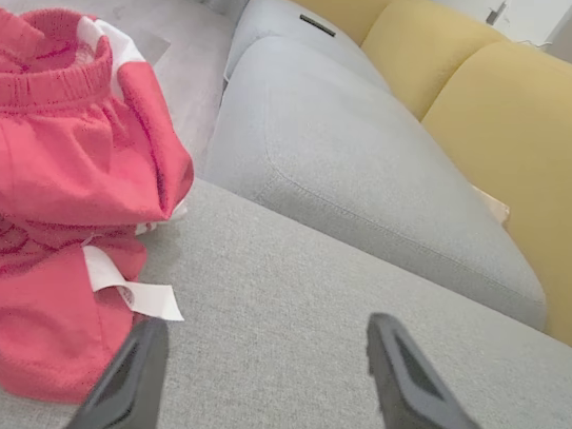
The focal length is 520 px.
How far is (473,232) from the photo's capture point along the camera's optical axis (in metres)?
0.859

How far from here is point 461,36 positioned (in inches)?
72.39

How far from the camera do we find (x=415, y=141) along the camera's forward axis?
3.970 feet

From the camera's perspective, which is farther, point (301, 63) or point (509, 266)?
point (301, 63)

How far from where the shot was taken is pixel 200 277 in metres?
0.331

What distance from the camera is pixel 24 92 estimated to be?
9.12 inches

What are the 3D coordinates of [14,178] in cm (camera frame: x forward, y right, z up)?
(20.4, -10.9, 1.4)

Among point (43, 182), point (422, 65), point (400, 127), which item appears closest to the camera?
point (43, 182)

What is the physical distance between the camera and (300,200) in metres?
0.713

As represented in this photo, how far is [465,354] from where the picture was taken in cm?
41.7

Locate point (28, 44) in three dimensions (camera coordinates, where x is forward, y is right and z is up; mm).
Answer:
(234, -114, 75)

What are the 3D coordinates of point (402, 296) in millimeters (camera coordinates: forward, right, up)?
(462, 105, -74)

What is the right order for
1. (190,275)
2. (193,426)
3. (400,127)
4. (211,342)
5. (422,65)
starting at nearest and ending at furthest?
(193,426) < (211,342) < (190,275) < (400,127) < (422,65)

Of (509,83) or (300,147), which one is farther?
(509,83)

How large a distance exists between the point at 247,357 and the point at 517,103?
1.245 m

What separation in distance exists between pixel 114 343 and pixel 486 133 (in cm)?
133.5

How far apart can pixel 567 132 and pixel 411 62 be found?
3.480 ft

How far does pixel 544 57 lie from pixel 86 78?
4.754ft

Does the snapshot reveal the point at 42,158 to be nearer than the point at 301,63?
Yes

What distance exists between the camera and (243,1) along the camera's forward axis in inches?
146.07

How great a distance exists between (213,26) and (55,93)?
3.130 m

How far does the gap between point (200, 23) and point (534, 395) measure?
3.026 metres

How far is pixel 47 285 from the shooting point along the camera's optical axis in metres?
0.216
